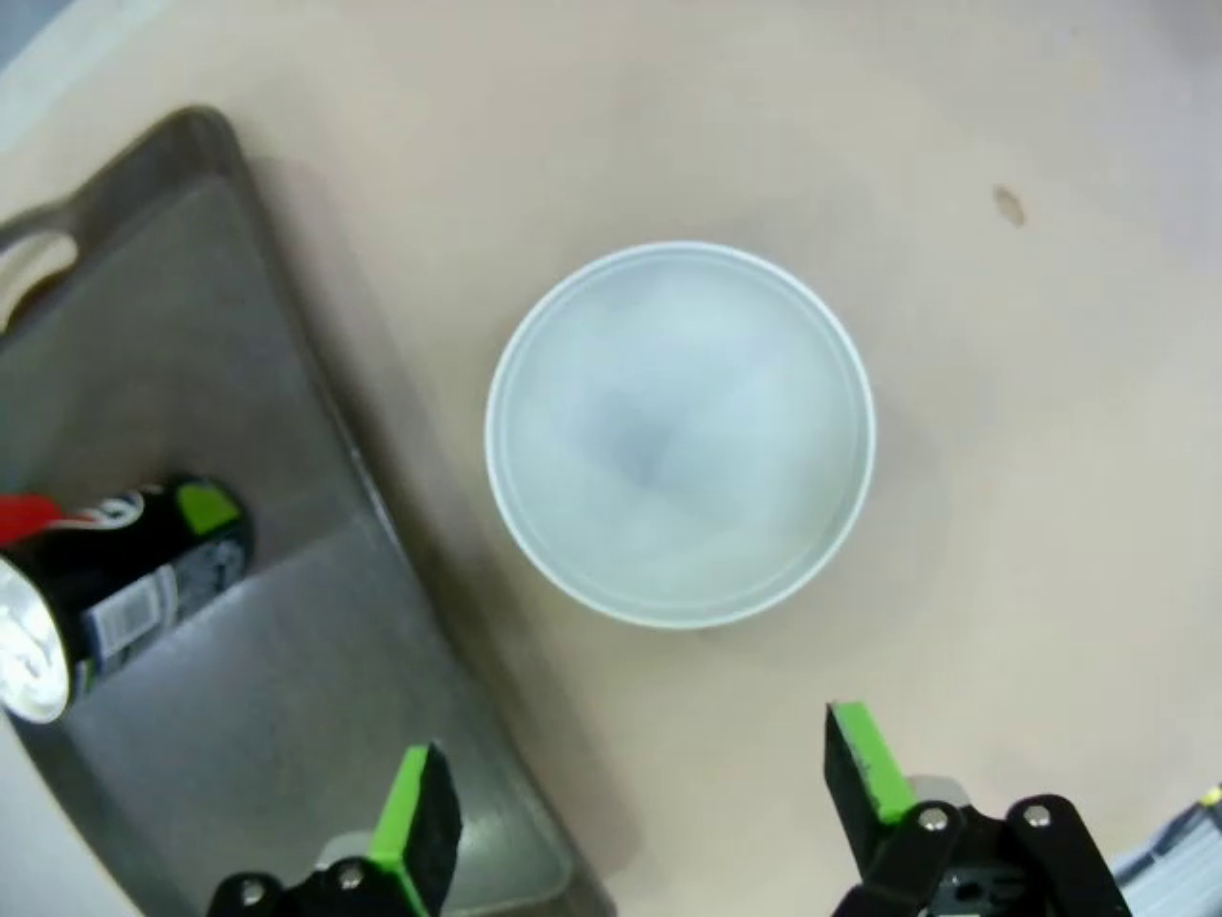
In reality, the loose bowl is 11.1 cm wide.
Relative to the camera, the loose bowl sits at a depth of 23.8 cm.
